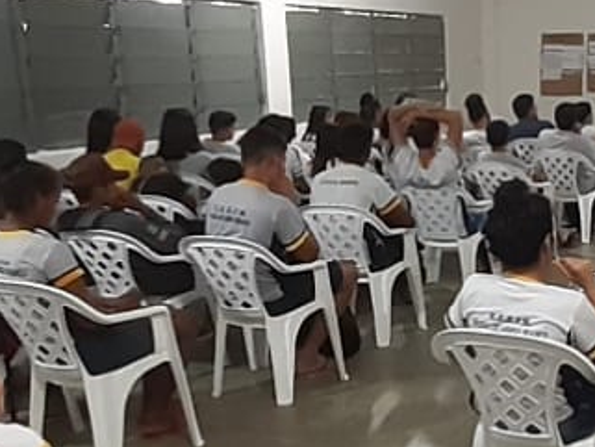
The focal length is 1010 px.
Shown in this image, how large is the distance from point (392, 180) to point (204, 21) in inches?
122

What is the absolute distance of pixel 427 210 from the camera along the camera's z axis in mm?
5839

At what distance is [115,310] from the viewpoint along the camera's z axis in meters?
3.81

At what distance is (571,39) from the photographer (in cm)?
1271

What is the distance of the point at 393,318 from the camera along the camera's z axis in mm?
5789

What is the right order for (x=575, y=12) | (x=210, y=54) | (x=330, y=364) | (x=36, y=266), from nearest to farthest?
(x=36, y=266)
(x=330, y=364)
(x=210, y=54)
(x=575, y=12)

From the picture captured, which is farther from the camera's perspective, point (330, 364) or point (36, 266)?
point (330, 364)

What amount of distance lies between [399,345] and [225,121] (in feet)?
9.05

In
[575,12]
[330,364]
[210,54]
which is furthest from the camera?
[575,12]

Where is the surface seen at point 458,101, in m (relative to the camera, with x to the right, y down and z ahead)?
(2.03, -1.54, 12.73)

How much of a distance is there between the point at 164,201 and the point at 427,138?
151cm

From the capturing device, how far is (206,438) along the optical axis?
4.12 metres

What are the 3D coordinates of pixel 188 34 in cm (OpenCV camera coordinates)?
(-74, -144, 843)

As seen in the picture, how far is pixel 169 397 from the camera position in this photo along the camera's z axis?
437 centimetres

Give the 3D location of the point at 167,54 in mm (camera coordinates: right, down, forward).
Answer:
(-863, -1252, 8250)

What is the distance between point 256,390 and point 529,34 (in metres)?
9.54

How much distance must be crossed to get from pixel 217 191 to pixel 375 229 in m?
0.88

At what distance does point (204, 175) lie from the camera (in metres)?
6.49

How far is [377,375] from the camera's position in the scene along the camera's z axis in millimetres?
4708

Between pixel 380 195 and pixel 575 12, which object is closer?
pixel 380 195

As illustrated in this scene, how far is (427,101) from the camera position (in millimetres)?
11951

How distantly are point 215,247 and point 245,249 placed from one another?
5.6 inches

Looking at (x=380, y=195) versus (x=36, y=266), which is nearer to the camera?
(x=36, y=266)
